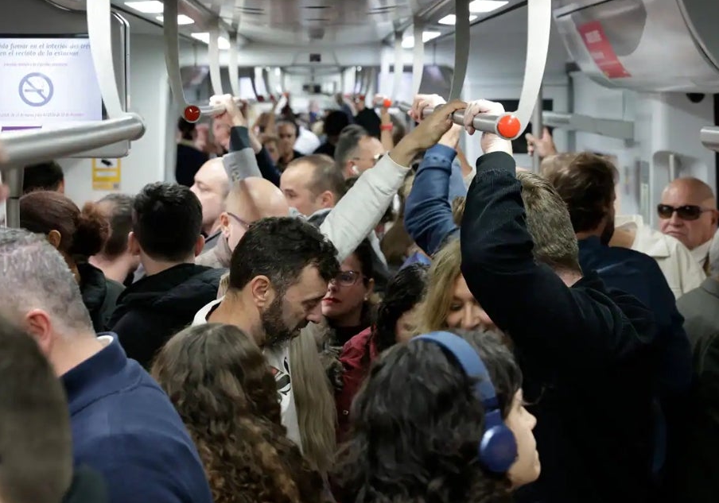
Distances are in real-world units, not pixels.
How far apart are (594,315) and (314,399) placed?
859 millimetres

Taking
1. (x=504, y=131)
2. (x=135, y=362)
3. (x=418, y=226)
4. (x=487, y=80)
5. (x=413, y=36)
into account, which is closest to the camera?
(x=135, y=362)

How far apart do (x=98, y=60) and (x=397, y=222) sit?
8.09ft

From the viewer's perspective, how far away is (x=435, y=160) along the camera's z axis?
3554 mm

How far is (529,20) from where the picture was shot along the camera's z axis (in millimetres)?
2893

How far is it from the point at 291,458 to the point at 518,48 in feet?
23.8

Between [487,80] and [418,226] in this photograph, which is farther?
[487,80]

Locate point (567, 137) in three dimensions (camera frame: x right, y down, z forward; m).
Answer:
(1.87, -1.03, 10.19)

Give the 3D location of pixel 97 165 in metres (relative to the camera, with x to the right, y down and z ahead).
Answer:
(-1.73, -0.57, 7.37)

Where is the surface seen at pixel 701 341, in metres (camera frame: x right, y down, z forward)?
(1.09, 0.29, 3.65)

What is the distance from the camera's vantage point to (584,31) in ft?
17.6

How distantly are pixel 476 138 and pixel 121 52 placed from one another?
4924 millimetres

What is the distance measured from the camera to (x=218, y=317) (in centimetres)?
294

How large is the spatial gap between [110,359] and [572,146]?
8.55m

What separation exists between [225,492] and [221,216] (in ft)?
7.04

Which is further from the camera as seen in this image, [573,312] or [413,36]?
[413,36]

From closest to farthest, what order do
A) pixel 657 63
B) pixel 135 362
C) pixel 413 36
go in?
1. pixel 135 362
2. pixel 657 63
3. pixel 413 36

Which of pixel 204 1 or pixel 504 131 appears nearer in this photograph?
pixel 504 131

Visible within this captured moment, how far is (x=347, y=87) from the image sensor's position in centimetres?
1618

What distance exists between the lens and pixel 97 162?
7372mm

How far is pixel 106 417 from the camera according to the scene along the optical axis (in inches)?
73.2

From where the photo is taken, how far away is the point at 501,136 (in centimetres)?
252

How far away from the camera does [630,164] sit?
24.5 ft
